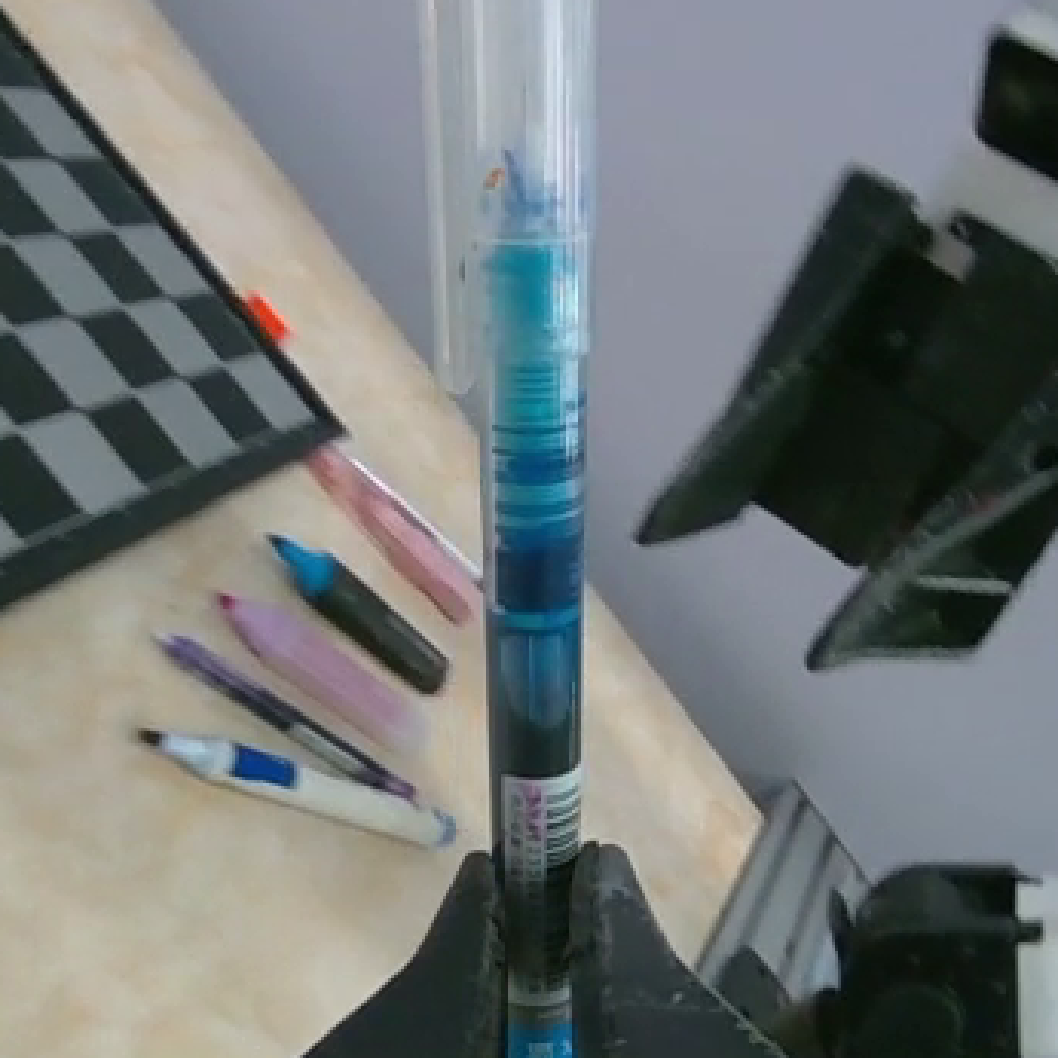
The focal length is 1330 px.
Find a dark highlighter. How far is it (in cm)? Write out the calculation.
Pixel: (334, 591)
Edge pixels: (269, 537), (442, 683)
Apparent size = sqrt((442 - 269)**2 + (683 - 537)**2) = 226 px
True size ~ 9.6 cm
Distance from the camera = focal length * true size / apparent size = 1330 * 9.6 / 226 = 56.5 cm
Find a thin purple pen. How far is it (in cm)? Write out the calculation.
Pixel: (191, 658)
Edge pixels: (159, 634), (403, 797)
Apparent size = sqrt((403 - 159)**2 + (797 - 634)**2) = 293 px
True size ~ 11.2 cm
Distance from the camera = focal length * true size / apparent size = 1330 * 11.2 / 293 = 50.8 cm
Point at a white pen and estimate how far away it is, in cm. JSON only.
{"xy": [246, 769], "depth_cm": 44.5}
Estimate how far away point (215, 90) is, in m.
0.77
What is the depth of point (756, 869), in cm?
74.4
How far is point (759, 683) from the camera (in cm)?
85.1
